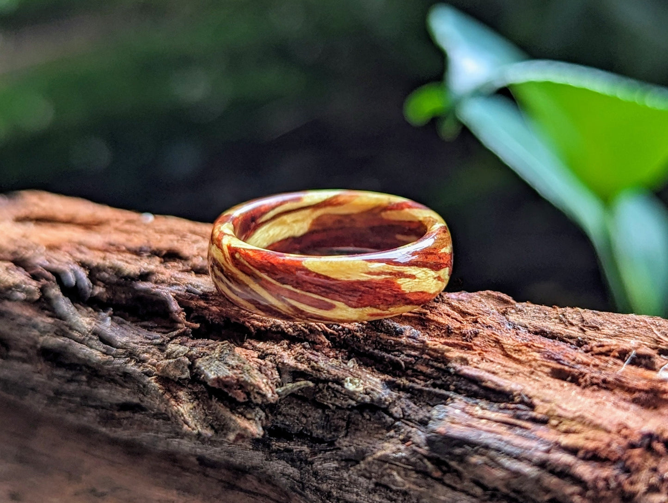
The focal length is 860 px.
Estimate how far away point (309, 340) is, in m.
0.08
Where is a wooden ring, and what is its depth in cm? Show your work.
Location: (330, 256)
Endpoints: (208, 256), (451, 254)
Apparent span = √((451 − 208)² + (256 − 254)²) = 243 px
Actual span ≈ 2.4 cm
Distance = focal length × actual span ÷ apparent span = 860 × 2.4 ÷ 243 = 8.5 cm
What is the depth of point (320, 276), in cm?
8.2
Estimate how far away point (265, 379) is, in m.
0.08
